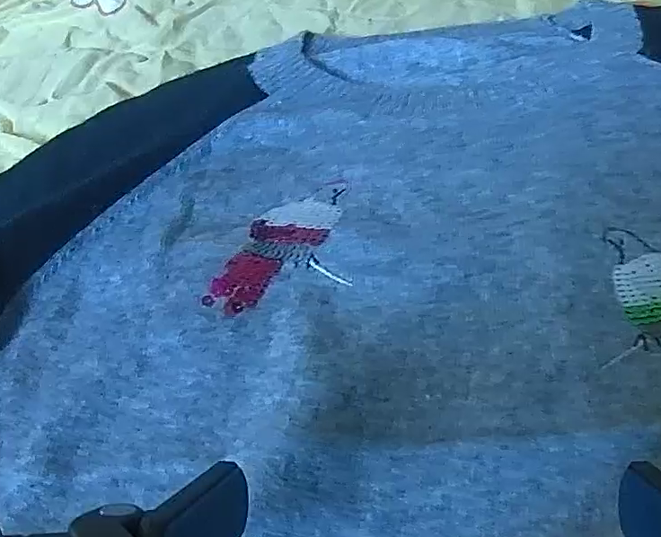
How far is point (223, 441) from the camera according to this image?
206mm

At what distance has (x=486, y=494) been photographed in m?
0.17

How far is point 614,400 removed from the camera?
0.18 meters

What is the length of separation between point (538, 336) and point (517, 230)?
0.05m

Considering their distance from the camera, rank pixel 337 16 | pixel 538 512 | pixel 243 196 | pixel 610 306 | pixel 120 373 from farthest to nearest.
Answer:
pixel 337 16 → pixel 243 196 → pixel 120 373 → pixel 610 306 → pixel 538 512

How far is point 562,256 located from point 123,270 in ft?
0.57

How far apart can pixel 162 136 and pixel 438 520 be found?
23.2 centimetres

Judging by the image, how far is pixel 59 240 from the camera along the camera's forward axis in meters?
0.29

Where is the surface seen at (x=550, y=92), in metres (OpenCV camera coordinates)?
(0.102, -0.085, 0.300)

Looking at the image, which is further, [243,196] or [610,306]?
[243,196]

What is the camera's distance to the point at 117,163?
12.27 inches

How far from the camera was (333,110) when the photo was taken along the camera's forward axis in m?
0.32

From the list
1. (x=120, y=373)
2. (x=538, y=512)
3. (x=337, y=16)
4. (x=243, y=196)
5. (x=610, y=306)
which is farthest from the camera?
(x=337, y=16)

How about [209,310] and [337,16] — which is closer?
[209,310]

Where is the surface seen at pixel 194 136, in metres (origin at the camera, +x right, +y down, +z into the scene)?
(-0.068, -0.065, 0.325)

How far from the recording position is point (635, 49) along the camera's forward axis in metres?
0.31

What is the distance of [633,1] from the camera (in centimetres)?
36.5

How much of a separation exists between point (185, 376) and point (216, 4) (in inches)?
13.19

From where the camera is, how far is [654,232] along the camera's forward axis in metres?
0.23

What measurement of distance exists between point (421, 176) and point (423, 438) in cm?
12.3

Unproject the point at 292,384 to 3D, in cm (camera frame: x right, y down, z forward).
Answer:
(-1.3, 3.7, 21.2)

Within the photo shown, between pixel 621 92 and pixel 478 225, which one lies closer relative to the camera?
pixel 478 225

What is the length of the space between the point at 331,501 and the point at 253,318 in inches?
3.08
